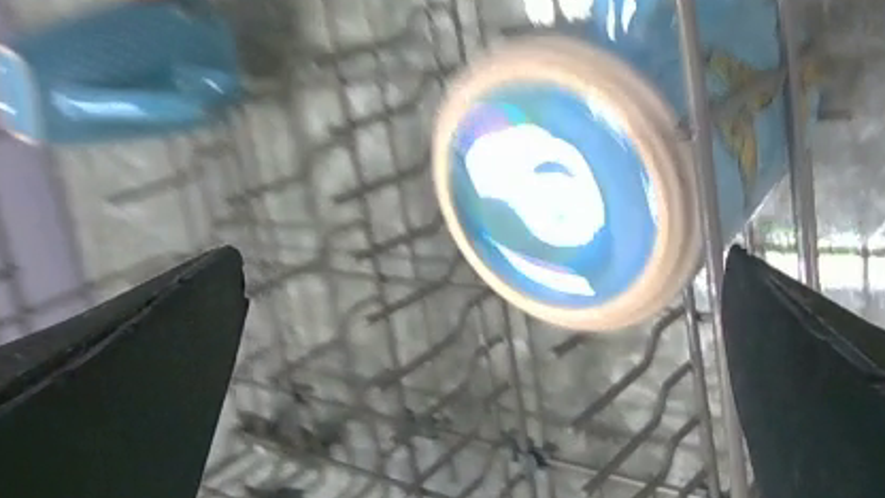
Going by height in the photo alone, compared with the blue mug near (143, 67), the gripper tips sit lower.
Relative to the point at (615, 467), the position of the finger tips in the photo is higher.
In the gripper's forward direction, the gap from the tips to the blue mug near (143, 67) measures 23.1 centimetres.
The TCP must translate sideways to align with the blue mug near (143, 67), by 18.4 centimetres left.
